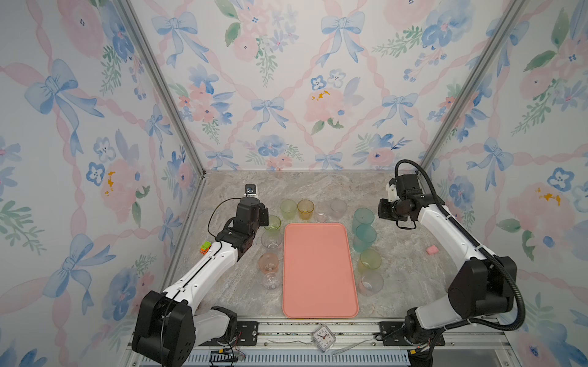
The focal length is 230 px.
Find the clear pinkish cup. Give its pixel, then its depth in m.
(371, 283), 0.865 m
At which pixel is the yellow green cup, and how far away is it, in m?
(372, 260), 0.837 m
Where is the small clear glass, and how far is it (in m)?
(271, 281), 0.868 m
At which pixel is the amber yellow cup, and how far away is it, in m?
(303, 205), 1.047 m
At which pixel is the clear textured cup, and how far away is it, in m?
(339, 207), 1.000 m
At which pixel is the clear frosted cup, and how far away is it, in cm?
(322, 214), 106.1 cm
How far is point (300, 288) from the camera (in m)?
0.843
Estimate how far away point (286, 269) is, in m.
0.896
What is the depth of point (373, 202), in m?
1.130
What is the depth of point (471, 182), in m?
0.925
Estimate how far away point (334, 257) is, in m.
0.925
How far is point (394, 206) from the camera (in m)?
0.748
